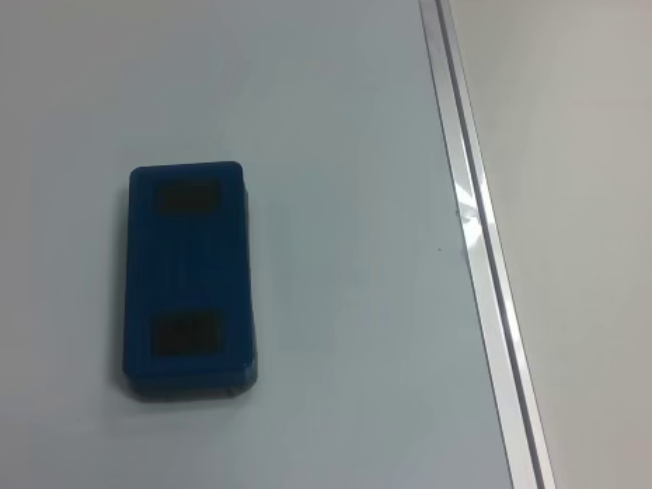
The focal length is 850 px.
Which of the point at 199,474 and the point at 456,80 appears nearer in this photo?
the point at 199,474

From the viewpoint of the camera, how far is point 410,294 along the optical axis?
1.360 feet

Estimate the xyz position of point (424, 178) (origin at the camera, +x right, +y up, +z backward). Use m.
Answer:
(0.052, 0.035, -0.456)

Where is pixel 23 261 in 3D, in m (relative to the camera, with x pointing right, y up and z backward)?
(-0.146, -0.008, -0.410)

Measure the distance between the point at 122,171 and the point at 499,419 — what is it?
0.737 feet

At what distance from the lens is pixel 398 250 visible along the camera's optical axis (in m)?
0.43

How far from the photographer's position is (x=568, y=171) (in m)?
0.47

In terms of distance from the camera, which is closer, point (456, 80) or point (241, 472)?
point (241, 472)

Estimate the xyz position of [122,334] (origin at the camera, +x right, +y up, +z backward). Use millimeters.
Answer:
(-93, -41, -392)

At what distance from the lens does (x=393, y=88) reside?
489 millimetres

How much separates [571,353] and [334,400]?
115 millimetres

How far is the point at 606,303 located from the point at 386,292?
0.354 ft

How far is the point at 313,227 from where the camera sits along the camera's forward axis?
0.43m

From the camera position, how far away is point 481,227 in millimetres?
442

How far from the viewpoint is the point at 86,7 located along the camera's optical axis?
0.50m

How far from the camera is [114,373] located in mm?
380

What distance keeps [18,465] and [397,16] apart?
33.1 centimetres

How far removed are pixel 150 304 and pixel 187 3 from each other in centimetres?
21.6

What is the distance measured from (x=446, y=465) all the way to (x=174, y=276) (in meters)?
0.15

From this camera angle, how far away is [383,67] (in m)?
0.50
